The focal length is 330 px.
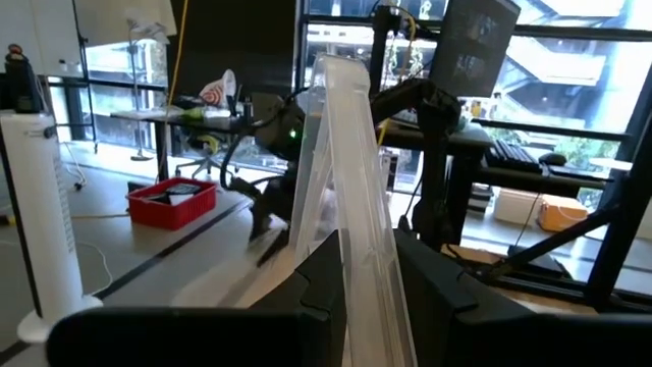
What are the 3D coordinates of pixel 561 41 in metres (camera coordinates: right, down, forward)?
(1.971, -1.230, 2.757)

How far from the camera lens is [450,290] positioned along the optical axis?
0.064 m

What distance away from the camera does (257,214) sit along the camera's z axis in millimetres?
490

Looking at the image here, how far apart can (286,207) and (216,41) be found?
338.0cm

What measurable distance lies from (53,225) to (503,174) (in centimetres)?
168.2

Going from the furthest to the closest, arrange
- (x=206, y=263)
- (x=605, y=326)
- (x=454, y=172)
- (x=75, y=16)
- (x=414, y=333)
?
(x=75, y=16), (x=206, y=263), (x=454, y=172), (x=414, y=333), (x=605, y=326)

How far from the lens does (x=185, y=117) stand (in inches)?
94.05

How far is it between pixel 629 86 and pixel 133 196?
4085 mm

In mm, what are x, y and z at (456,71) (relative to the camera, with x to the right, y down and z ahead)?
(432, -387, 1107)

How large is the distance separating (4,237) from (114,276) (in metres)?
0.990

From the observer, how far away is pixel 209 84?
3.403 metres

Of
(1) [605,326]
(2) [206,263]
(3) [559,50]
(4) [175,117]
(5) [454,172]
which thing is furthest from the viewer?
(3) [559,50]

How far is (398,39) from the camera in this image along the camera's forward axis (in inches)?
44.41

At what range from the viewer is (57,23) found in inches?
131.17

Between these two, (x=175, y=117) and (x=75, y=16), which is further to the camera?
(x=75, y=16)

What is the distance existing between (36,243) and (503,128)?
338.0cm

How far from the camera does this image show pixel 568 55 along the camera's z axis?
276.8 centimetres

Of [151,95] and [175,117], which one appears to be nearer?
[175,117]

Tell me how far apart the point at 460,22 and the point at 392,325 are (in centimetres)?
115.9

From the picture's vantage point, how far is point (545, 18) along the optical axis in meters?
2.694

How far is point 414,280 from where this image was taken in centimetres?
7.5

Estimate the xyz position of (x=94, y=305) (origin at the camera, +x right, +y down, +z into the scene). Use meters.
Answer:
(-1.101, 0.556, 1.530)

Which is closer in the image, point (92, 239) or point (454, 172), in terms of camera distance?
point (454, 172)
